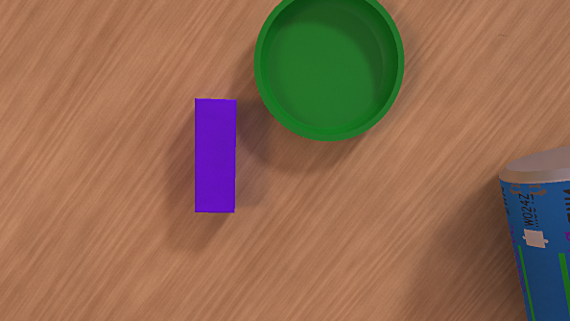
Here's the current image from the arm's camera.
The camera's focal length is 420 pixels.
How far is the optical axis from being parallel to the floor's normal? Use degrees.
7
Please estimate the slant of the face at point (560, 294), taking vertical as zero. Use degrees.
28
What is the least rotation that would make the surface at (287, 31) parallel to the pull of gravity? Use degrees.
89
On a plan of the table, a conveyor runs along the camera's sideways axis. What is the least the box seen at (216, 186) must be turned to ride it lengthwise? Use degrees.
88
